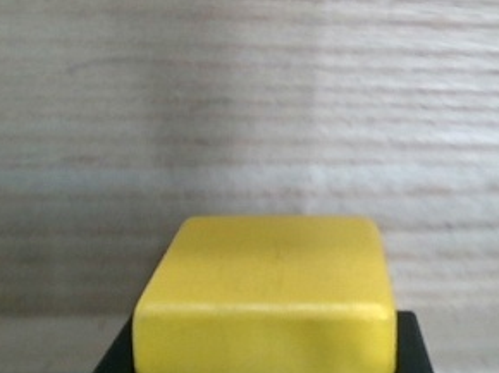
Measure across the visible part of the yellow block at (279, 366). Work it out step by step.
Physical span ≈ 4.8 cm
Edges: (136, 366), (393, 366)
Apparent span = 393 − 136 = 257 px
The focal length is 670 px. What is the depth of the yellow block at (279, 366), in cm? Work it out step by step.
Distance = focal length × physical span / apparent span = 670 × 4.8 / 257 = 12.5 cm
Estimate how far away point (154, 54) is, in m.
0.214
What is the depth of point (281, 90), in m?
0.218
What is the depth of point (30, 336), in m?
0.216
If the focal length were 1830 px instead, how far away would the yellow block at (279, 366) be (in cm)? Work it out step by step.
Distance = focal length × physical span / apparent span = 1830 × 4.8 / 257 = 34.2 cm
